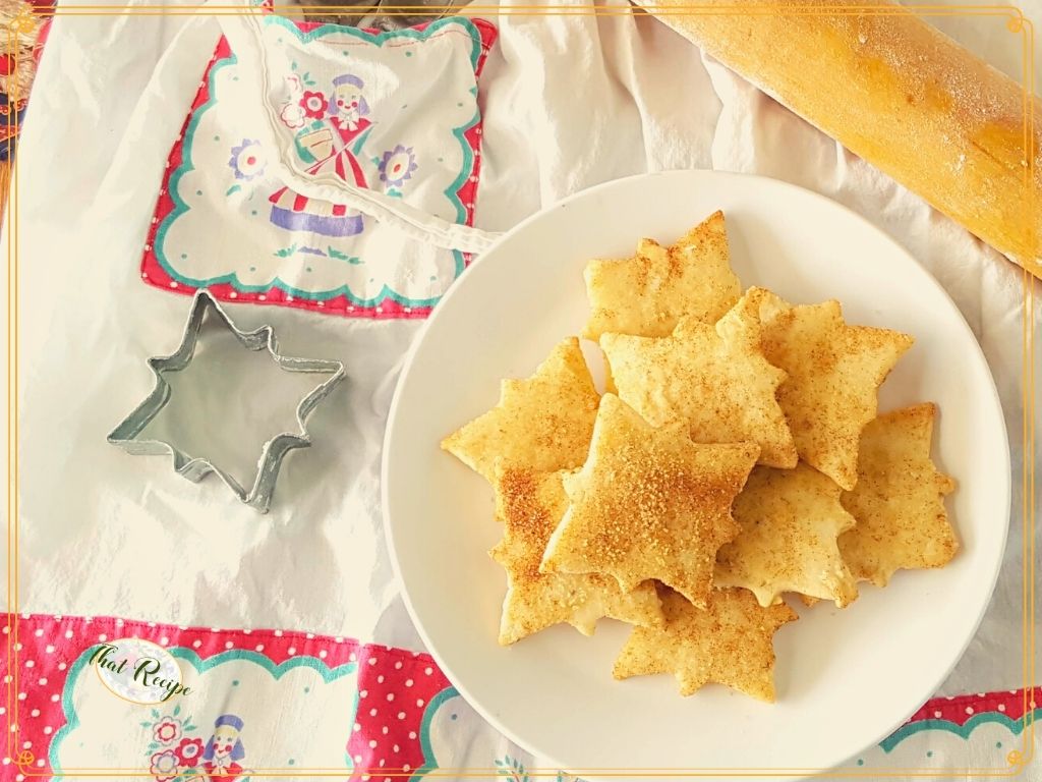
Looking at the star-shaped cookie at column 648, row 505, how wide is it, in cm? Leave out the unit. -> 7.1
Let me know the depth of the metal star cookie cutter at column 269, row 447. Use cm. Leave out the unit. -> 49.4
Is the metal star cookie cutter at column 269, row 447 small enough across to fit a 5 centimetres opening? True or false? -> False.
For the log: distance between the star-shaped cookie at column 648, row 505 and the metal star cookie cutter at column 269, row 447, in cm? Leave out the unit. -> 12.9
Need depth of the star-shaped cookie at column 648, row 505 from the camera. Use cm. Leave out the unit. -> 44.8
